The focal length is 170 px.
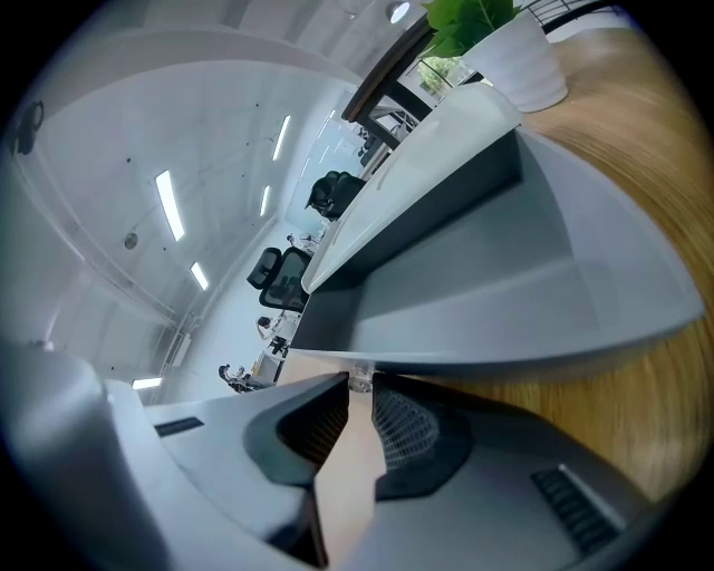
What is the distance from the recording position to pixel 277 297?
1.142m

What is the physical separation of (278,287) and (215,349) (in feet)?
14.467

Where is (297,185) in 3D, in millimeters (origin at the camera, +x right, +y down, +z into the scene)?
(-2010, -3308, 4765)

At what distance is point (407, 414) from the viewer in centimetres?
6.8

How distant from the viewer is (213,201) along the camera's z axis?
2.984 metres

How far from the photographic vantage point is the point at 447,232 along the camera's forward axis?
129mm

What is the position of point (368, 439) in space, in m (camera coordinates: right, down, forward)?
(0.007, 0.126, 0.112)

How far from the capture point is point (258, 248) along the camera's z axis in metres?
4.994

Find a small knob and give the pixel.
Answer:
[360,379]

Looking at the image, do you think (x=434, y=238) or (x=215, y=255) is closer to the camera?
(x=434, y=238)

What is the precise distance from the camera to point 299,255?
1.279 m

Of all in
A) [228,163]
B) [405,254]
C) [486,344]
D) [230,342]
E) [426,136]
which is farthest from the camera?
[230,342]

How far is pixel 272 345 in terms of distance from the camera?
4.088 meters

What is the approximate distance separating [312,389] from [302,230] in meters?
6.473

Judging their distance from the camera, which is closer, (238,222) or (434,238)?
(434,238)

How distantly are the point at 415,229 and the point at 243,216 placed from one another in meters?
6.355

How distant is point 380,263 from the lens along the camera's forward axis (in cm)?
20.2

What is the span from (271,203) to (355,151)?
133.58 inches
